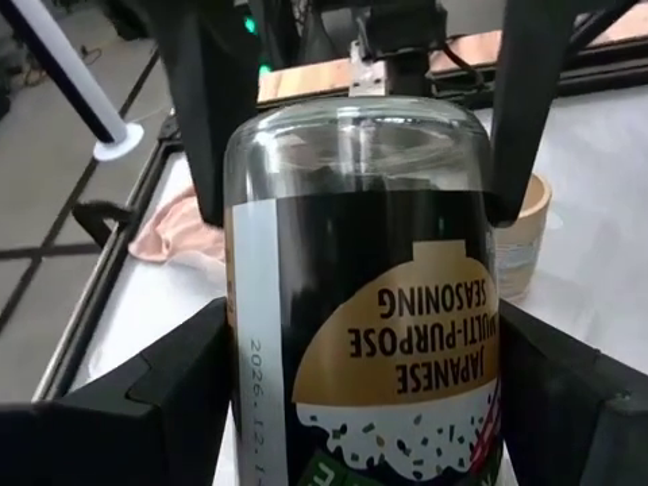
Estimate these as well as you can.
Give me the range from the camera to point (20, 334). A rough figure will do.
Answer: 1693 mm
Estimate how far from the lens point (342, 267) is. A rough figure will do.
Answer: 72 mm
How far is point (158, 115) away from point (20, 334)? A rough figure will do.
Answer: 1430 mm
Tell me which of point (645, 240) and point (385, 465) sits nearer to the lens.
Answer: point (385, 465)
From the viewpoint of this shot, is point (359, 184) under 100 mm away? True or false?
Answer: true
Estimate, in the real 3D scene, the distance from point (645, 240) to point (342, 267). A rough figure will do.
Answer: 445 mm
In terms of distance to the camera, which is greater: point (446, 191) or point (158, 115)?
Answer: point (158, 115)
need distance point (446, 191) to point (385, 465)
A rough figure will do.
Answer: 47 mm
